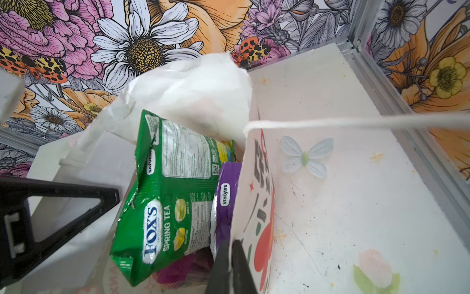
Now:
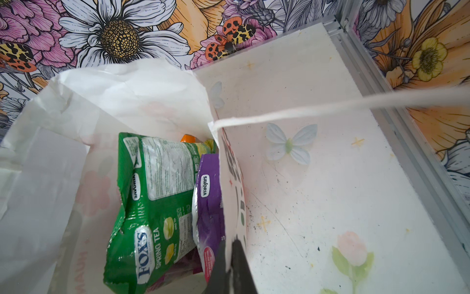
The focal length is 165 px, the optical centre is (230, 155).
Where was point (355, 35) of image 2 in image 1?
[368, 54]
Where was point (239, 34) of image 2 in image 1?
[255, 52]
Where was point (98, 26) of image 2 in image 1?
[126, 43]
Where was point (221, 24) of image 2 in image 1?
[238, 43]
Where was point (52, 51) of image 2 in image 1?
[83, 65]
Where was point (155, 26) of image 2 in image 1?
[178, 44]
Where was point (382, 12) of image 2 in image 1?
[396, 33]
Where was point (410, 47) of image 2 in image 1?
[427, 66]
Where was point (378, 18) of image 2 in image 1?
[391, 38]
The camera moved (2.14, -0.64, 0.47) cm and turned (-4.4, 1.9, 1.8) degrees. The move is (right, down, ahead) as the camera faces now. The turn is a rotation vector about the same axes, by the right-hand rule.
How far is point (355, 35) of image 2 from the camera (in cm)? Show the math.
Match in image 1: (368, 54)
Lens distortion: small, but non-square pixels can throw off triangulation
Depth by eye ≈ 43.8 cm
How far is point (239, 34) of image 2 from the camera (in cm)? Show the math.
Match in image 1: (255, 52)
Lens distortion: small, but non-square pixels can throw off triangulation
Depth by eye ≈ 45.5 cm
